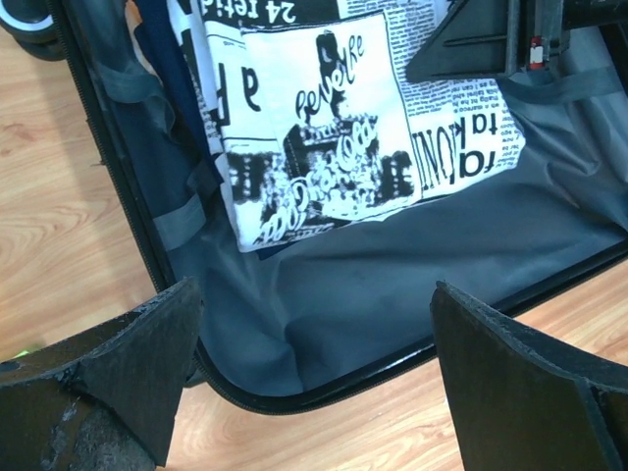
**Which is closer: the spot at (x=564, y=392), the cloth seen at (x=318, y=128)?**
The spot at (x=564, y=392).

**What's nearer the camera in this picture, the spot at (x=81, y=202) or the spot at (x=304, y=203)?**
The spot at (x=304, y=203).

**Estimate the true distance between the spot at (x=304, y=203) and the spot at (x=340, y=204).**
Roughly 2.5 centimetres.

